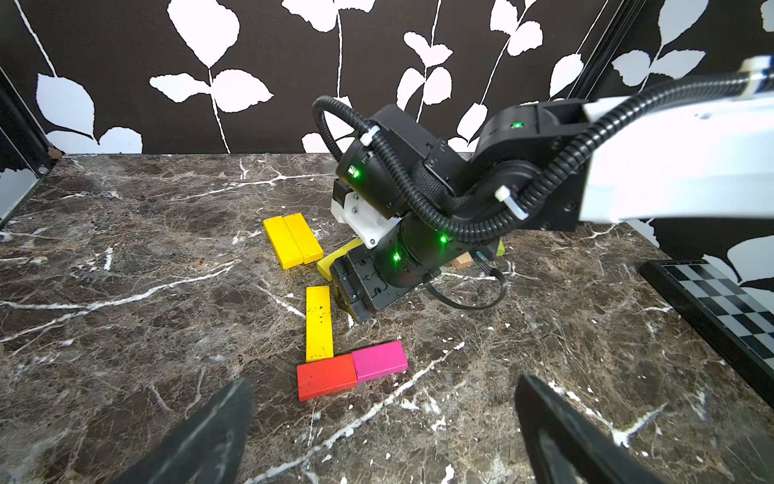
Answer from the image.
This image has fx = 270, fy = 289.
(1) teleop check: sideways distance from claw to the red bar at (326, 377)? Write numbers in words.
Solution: Left: six centimetres.
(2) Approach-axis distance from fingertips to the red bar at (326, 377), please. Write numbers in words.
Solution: Thirteen centimetres.
